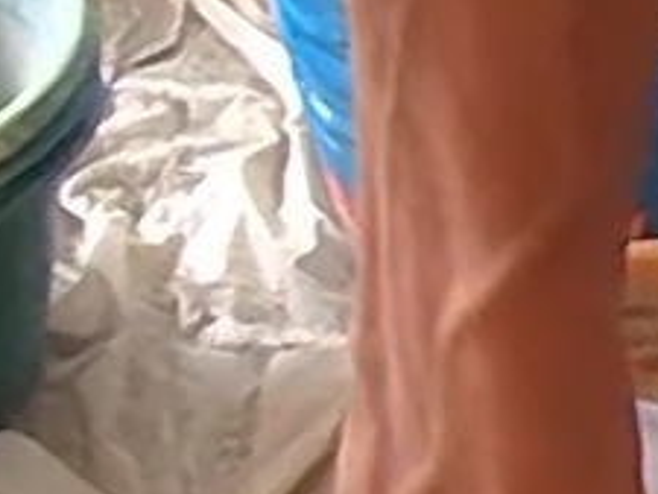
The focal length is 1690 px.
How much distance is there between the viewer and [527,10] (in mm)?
265

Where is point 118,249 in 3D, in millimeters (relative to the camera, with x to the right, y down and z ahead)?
(-117, 2, 943)

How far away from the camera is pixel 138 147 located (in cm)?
103.7

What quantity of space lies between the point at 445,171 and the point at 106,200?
2.371 feet

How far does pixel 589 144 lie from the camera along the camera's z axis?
27.1cm

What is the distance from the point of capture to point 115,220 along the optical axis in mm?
962

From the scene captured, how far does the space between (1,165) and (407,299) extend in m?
0.443

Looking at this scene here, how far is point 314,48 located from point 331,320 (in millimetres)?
179

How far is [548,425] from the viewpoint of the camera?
275 millimetres

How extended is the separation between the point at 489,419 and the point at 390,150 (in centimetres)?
4.8

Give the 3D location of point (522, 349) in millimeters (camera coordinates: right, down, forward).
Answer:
(31, 17, 272)

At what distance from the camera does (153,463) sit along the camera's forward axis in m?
0.822

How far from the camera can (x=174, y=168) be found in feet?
3.318

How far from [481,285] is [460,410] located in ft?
0.069

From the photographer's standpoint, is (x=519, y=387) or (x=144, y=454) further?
(x=144, y=454)

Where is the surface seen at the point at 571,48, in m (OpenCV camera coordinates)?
(0.039, -0.032, 0.267)

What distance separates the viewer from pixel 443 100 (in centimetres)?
27.3

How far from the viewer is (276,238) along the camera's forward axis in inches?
36.67

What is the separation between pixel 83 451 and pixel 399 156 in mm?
583
